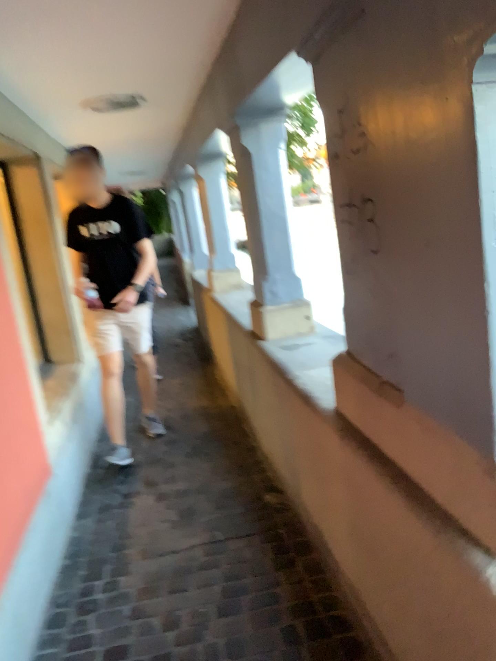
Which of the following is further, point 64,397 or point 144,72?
point 64,397

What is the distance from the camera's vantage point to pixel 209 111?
3051 mm

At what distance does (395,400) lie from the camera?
1359mm

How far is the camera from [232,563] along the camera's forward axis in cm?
219

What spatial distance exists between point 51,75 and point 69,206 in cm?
129

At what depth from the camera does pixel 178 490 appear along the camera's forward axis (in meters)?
2.83

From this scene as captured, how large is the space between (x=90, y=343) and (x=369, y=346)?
2.23m

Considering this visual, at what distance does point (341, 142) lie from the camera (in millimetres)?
1448

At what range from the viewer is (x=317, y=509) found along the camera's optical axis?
6.64 ft

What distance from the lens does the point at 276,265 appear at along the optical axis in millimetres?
2855

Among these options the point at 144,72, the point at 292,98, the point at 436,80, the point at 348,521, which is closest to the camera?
the point at 436,80

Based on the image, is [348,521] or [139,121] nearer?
[348,521]

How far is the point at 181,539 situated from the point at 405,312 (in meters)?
1.64

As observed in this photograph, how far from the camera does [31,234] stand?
11.9 feet

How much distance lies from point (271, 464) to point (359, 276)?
158 cm

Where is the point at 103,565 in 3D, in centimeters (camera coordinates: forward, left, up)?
(228, 59, -100)

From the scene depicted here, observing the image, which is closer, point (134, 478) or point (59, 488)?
point (59, 488)

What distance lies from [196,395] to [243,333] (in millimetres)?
1225

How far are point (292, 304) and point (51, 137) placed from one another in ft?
6.73

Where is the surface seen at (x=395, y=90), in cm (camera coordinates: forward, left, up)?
(107, -29, 45)

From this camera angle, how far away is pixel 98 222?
128 inches

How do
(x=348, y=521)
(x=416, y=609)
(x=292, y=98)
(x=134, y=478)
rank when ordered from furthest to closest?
(x=134, y=478) > (x=292, y=98) > (x=348, y=521) > (x=416, y=609)

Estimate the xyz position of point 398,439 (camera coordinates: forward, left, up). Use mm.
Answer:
(1355, -369, -283)
